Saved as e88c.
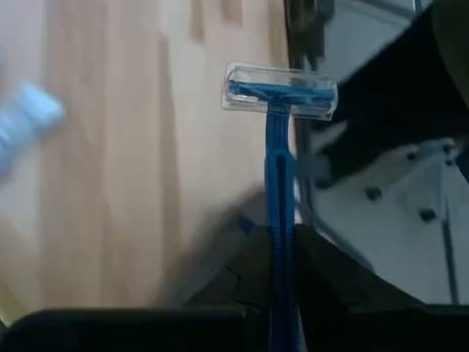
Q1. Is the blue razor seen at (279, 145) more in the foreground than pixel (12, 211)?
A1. Yes.

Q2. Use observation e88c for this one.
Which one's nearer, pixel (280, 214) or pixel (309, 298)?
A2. pixel (309, 298)

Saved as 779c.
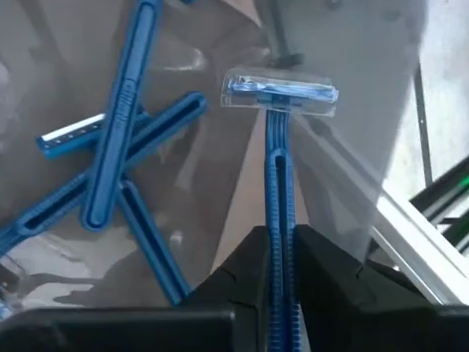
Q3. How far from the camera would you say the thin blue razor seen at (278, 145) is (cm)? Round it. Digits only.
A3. 12

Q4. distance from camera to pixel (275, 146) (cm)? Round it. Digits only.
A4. 12

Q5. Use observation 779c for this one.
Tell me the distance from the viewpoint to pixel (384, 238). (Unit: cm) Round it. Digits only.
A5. 17

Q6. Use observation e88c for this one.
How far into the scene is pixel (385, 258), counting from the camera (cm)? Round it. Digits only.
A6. 147

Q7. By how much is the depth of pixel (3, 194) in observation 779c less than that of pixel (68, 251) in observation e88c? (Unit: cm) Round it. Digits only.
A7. 12

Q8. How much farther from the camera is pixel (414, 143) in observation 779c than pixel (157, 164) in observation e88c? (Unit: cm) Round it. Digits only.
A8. 140

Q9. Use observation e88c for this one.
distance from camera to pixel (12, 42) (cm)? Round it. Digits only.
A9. 25

